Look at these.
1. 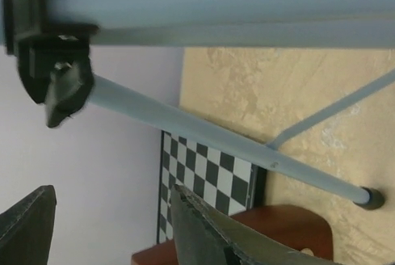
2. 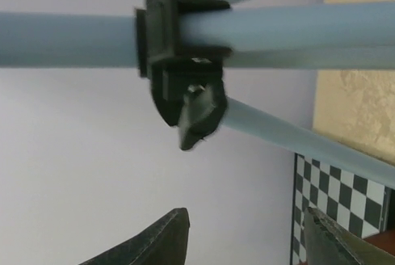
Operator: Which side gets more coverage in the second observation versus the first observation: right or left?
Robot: Left
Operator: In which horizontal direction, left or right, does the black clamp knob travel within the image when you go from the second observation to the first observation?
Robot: Left
